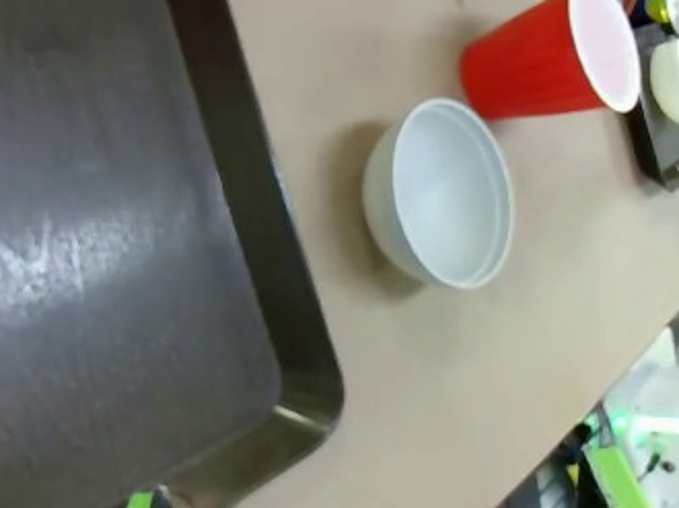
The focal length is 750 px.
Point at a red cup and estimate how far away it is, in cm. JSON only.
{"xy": [560, 58], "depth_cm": 45.3}
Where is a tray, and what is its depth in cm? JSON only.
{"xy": [3, 295], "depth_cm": 29.6}
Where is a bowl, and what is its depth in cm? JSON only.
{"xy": [437, 188], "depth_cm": 47.2}
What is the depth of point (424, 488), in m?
0.45
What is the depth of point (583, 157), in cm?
64.4
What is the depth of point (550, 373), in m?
0.56
